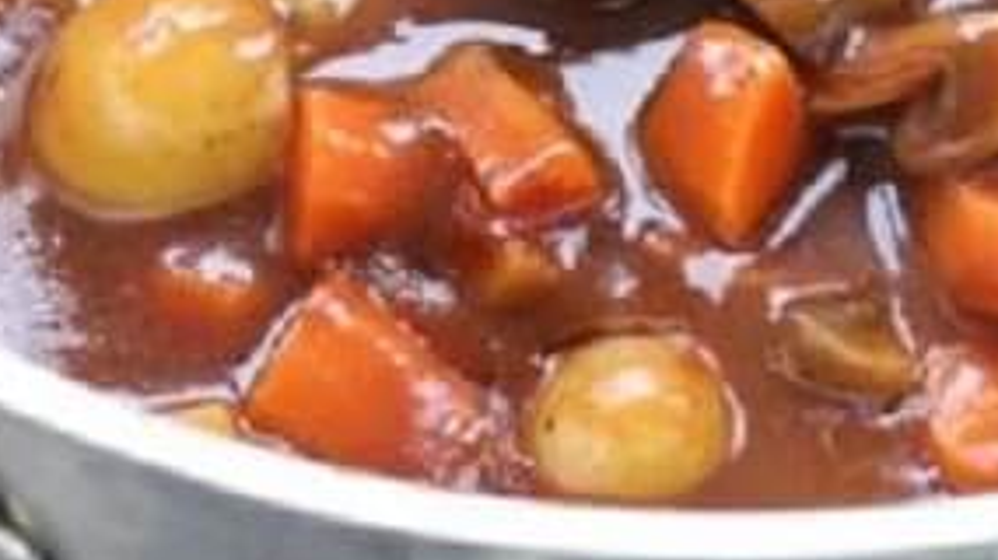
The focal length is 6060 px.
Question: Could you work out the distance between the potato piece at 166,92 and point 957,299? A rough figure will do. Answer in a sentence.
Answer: The straight-line distance between the potato piece at 166,92 and point 957,299 is 9cm.

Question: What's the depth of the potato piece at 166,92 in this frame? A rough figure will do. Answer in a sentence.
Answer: The range from the camera to the potato piece at 166,92 is 66cm.

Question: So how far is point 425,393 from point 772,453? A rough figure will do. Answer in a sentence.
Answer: Point 772,453 lies at a distance from point 425,393 of about 4cm.

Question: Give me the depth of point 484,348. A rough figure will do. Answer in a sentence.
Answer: The range from the camera to point 484,348 is 66cm.

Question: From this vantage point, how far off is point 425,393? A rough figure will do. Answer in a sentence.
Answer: By my estimate, point 425,393 is 65cm from the camera.

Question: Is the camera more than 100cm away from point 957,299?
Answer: no

